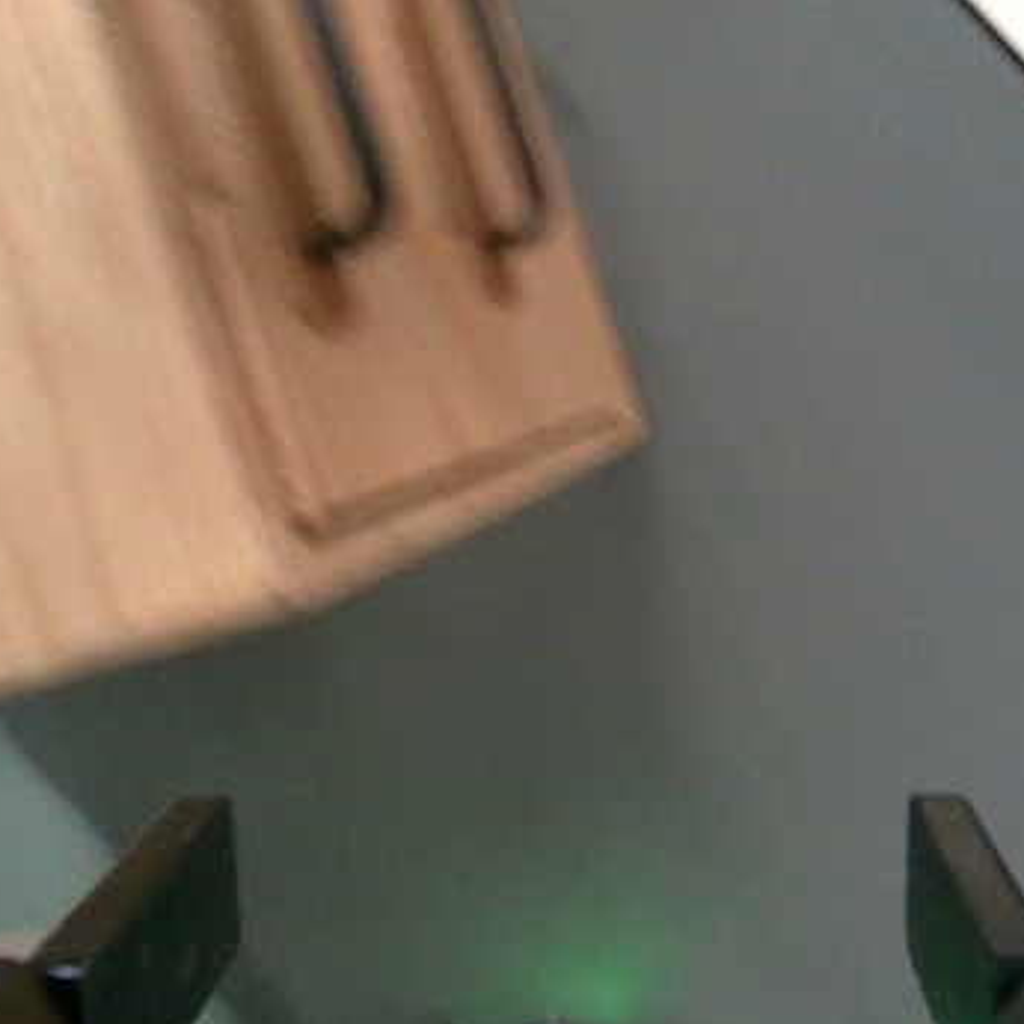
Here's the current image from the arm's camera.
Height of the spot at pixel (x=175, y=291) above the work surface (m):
0.323
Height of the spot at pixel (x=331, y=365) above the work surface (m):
0.271
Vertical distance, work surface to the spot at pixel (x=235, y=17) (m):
0.266
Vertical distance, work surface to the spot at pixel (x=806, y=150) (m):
0.000
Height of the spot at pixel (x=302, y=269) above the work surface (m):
0.270
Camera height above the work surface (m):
0.579
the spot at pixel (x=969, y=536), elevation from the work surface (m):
0.000
